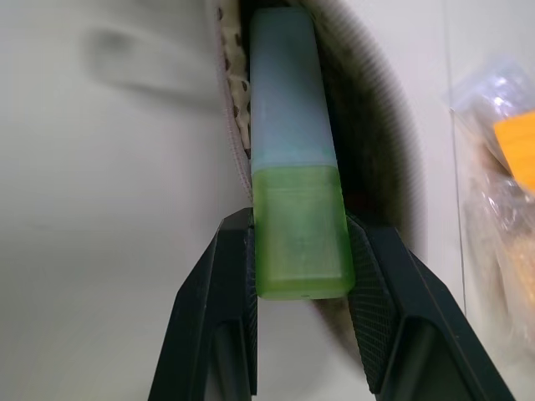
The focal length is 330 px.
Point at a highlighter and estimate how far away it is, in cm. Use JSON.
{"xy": [292, 149], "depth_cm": 9.2}
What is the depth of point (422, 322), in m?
0.057
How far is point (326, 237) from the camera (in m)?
0.080
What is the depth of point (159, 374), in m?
0.053
